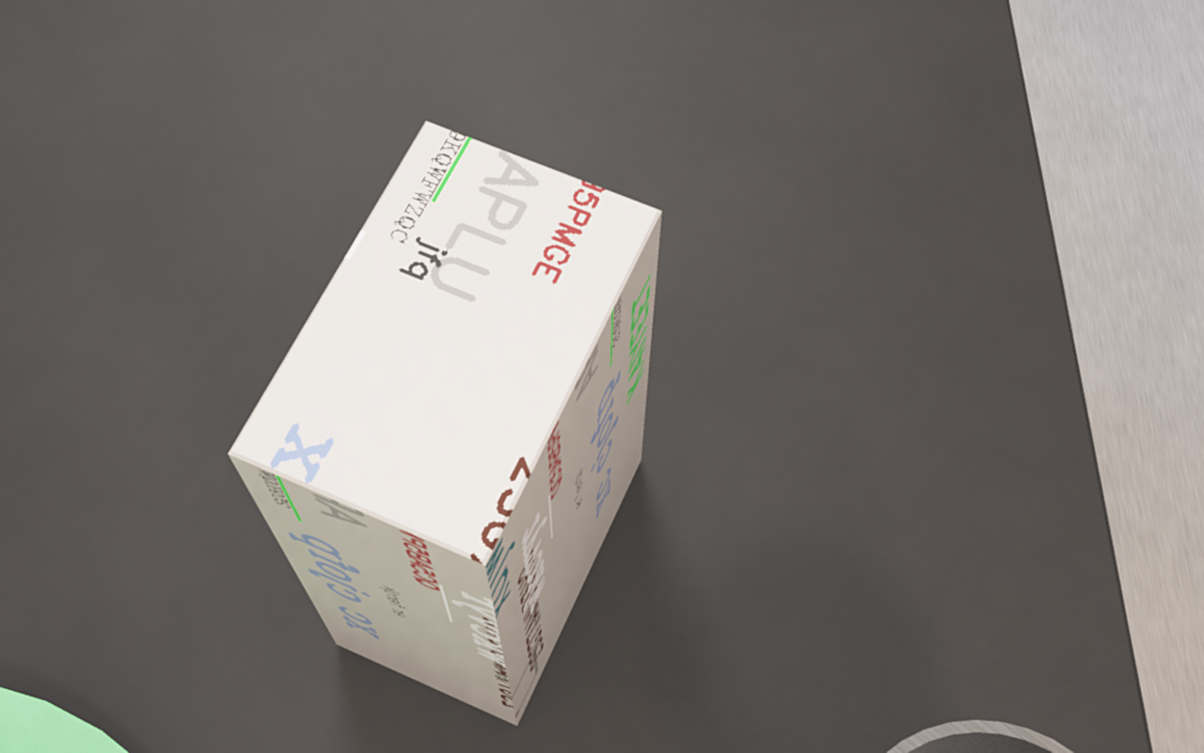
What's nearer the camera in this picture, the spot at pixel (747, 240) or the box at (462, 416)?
The box at (462, 416).
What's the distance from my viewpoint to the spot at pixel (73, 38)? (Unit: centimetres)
57.2 centimetres.
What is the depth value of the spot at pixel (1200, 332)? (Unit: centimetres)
125.0 centimetres.
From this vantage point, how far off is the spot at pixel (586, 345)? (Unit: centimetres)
34.1 centimetres.
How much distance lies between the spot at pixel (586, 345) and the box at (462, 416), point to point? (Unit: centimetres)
3.3 centimetres.
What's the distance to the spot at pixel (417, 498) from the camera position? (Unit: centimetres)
32.5 centimetres.
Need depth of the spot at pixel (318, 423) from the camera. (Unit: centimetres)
33.2 centimetres.
